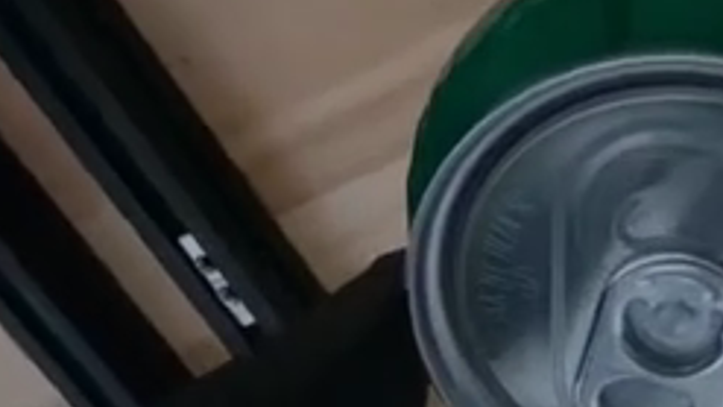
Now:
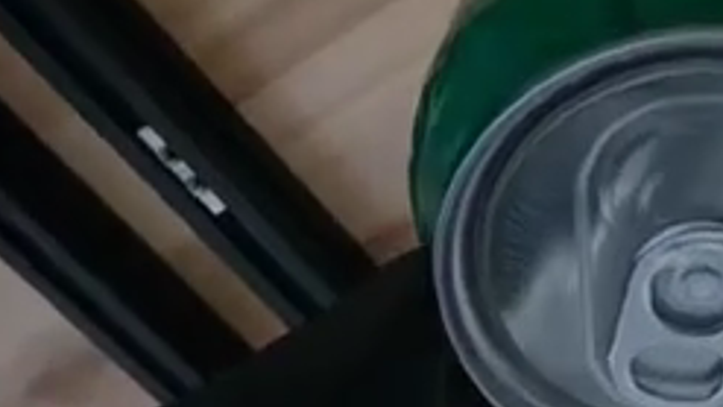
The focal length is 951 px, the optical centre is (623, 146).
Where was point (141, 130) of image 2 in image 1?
[182, 236]
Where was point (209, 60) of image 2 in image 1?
[256, 170]
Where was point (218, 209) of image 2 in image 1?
[246, 321]
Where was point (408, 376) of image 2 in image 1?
on the gripper
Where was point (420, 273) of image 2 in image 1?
on the gripper
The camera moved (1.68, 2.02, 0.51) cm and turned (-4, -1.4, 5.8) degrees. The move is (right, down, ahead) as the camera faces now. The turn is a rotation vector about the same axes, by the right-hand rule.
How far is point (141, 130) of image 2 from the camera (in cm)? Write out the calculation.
Match in image 1: (182, 236)
Lens distortion: small
With the camera's turn undone = (182, 236) rotated by (4, 1.4, -5.8) degrees = (220, 211)
Disparity in y = 211 - 130 = 81 px
Pixels from centre = 211 - 146 = 65 px
Depth = (focal length * move down - pixels from centre * move ahead) / disparity = (951 * 2.02 - 65 * 0.51) / 81 = (1921.02 - 33.15) / 81 = 1887.87 / 81 = 23.3 cm
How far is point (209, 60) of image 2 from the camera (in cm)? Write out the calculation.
Match in image 1: (256, 170)
Lens distortion: small
With the camera's turn undone = (256, 170) rotated by (4, 1.4, -5.8) degrees = (284, 139)
Disparity in y = 139 - 60 = 79 px
Pixels from centre = 139 - 146 = -7 px
Depth = (focal length * move down - pixels from centre * move ahead) / disparity = (951 * 2.02 - (-7) * 0.51) / 79 = (1921.02 - (-3.57)) / 79 = 1924.59 / 79 = 24.4 cm
